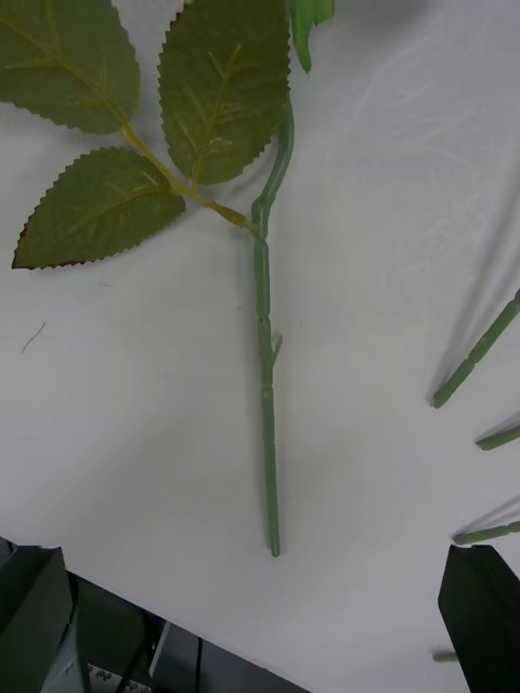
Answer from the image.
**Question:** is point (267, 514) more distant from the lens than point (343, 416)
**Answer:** Yep.

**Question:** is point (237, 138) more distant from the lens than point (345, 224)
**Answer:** Nope.

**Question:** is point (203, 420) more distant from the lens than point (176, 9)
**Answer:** Yep.

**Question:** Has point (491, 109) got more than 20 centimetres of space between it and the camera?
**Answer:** Nope.

